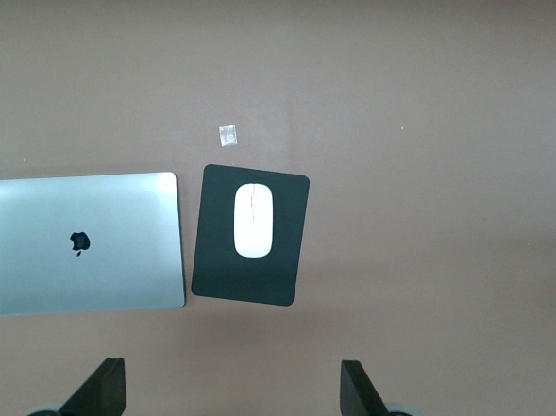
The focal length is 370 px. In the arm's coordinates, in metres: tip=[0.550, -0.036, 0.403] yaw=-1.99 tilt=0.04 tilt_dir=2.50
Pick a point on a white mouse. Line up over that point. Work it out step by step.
White mouse: pixel (252, 217)
Going straight down, the gripper lands at: (253, 236)
Offset right in the image ≈ 0.000 m
Offset up in the image ≈ 0.030 m
Image right, in the arm's axes = (cos(yaw), sin(yaw)) = (cos(-1.99), sin(-1.99)) = (-0.407, -0.913)
Image up, in the arm's axes = (-sin(yaw), cos(yaw)) = (0.913, -0.407)
Move = offset right × image right + offset up × image up = 0.000 × (-0.407, -0.913) + 0.030 × (0.913, -0.407) = (0.027, -0.012) m
New position = tip + move = (0.550, -0.036) + (0.027, -0.012) = (0.577, -0.048) m
Length of the move = √(0.027² + (-0.012)²) = 0.030 m
Already lined up (within 0.02 m)? 0.030 ≥ 0.02, so no
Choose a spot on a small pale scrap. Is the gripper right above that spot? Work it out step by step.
Small pale scrap: pixel (227, 132)
Going straight down, the gripper lands at: (253, 236)
Offset right in the image ≈ -0.035 m
Offset up in the image ≈ 0.159 m
Image right, in the arm's axes = (cos(yaw), sin(yaw)) = (cos(-1.99), sin(-1.99)) = (-0.407, -0.913)
Image up, in the arm's axes = (-sin(yaw), cos(yaw)) = (0.913, -0.407)
Move = offset right × image right + offset up × image up = -0.035 × (-0.407, -0.913) + 0.159 × (0.913, -0.407) = (0.159, -0.033) m
New position = tip + move = (0.550, -0.036) + (0.159, -0.033) = (0.709, -0.069) m
Length of the move = √(0.159² + (-0.033)²) = 0.162 m
Lined up (within 0.02 m)? 0.162 ≥ 0.02, so no
